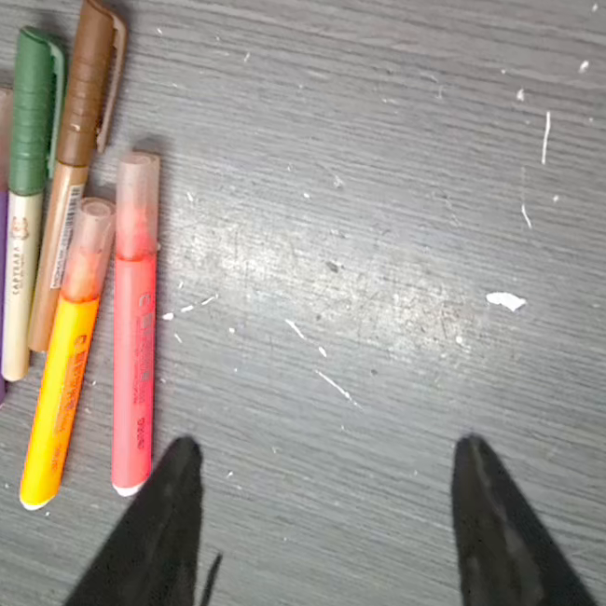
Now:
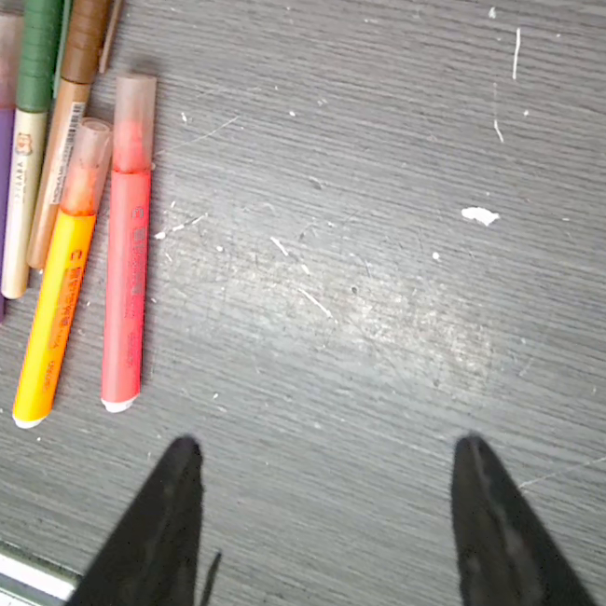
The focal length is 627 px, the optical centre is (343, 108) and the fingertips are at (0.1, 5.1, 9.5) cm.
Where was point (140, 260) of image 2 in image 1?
[148, 344]
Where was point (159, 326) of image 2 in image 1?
[170, 406]
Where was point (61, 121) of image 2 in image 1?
[59, 204]
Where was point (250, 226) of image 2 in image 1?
[263, 308]
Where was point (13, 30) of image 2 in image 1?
[3, 110]
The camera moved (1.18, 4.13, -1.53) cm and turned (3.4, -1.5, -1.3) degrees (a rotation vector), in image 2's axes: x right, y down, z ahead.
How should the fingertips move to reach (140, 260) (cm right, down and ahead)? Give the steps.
Same point in image 1: (148, 344)
Lens distortion: small
Without the rotation = (148, 344) rotated by (-3.4, 1.5, 1.3) degrees = (156, 381)
Shift in y = 381 - 260 = 121 px
Pixels from centre = 381 - 108 = 273 px
Depth = (focal length × move down - pixels from centre × move ahead) / shift = (627 × 4.13 - 273 × (-1.53)) / 121 = (2589.51 - (-417.69)) / 121 = 3007.2 / 121 = 24.9 cm
Right of the camera ≈ -8.1 cm
Down from the camera ≈ 5.6 cm
Offset = (right, down, depth) - fingertips = (-8.1, 5.6, 24.9) - (0.1, 5.1, 9.5) = (-8.2, 0.5, 15.4) cm
Would closing now pinch that exact spot? no
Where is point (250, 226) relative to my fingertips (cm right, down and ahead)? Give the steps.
Same point in image 1: (263, 308)
Lens distortion: small
Without the rotation = (263, 308) rotated by (-3.4, 1.5, 1.3) degrees = (273, 347)
Shift in y = 347 - 226 = 121 px
Pixels from centre = 347 - 108 = 239 px
Depth = (focal length × move down - pixels from centre × move ahead) / shift = (627 × 4.13 - 239 × (-1.53)) / 121 = (2589.51 - (-365.67)) / 121 = 2955.18 / 121 = 24.4 cm
Right of the camera ≈ -3.6 cm
Down from the camera ≈ 4.3 cm
Offset = (right, down, depth) - fingertips = (-3.6, 4.3, 24.4) - (0.1, 5.1, 9.5) = (-3.7, -0.8, 14.9) cm
Would closing now pinch that exact spot? no
